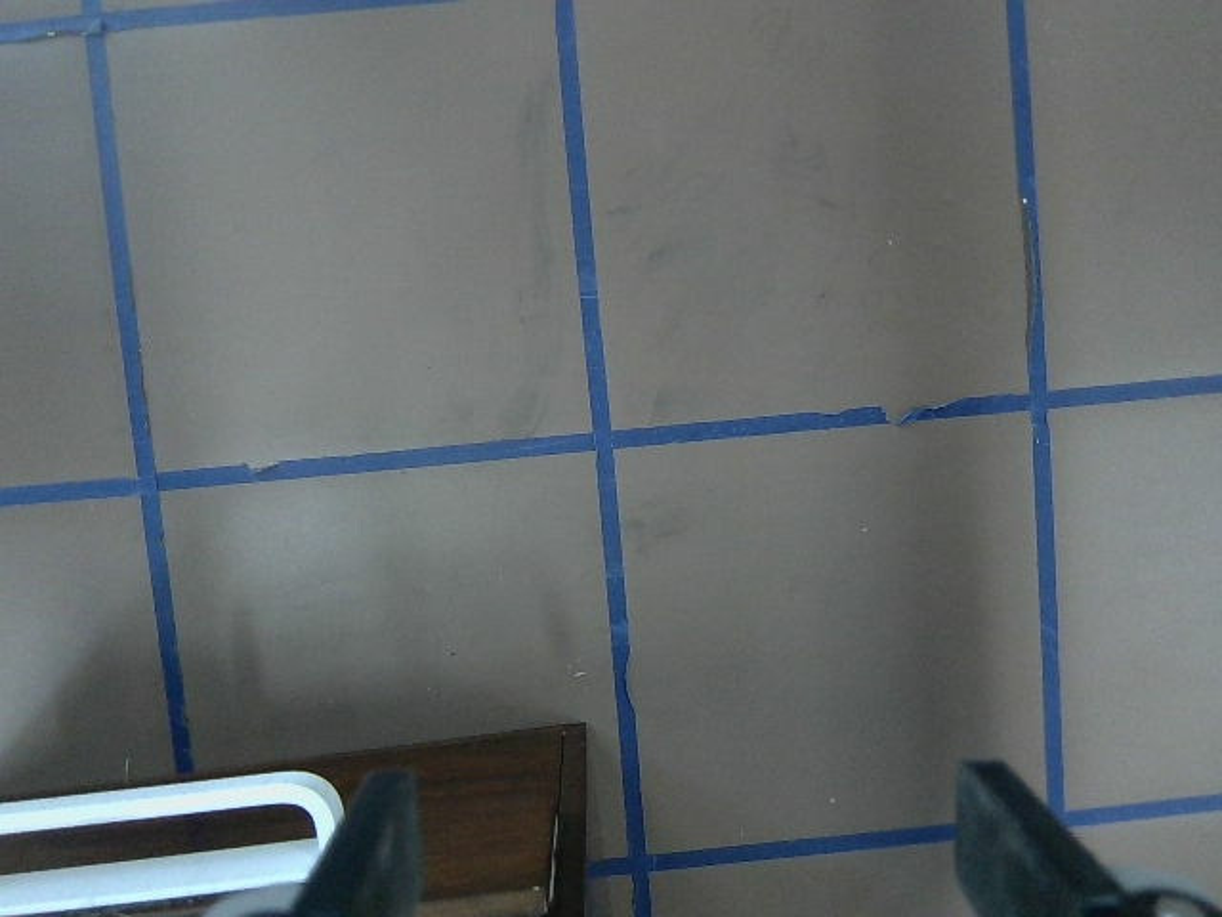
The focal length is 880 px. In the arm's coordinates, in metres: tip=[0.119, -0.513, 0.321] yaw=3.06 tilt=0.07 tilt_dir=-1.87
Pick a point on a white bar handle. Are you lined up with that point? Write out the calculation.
White bar handle: pixel (270, 864)
Going straight down, the gripper lands at: (630, 549)
Gap right in the picture ≈ -0.139 m
Gap up in the picture ≈ -0.094 m
Picture right, in the arm's axes = (cos(yaw), sin(yaw)) = (cos(3.06), sin(3.06)) = (-0.997, 0.082)
Picture up, in the arm's axes = (-sin(yaw), cos(yaw)) = (-0.082, -0.997)
Move = gap right × picture right + gap up × picture up = -0.139 × (-0.997, 0.082) + (-0.094) × (-0.082, -0.997) = (0.146, 0.082) m
New position = tip + move = (0.119, -0.513) + (0.146, 0.082) = (0.265, -0.431) m
Length of the move = √(0.146² + 0.082²) = 0.167 m
Lined up (within 0.02 m)? 0.167 ≥ 0.02, so no
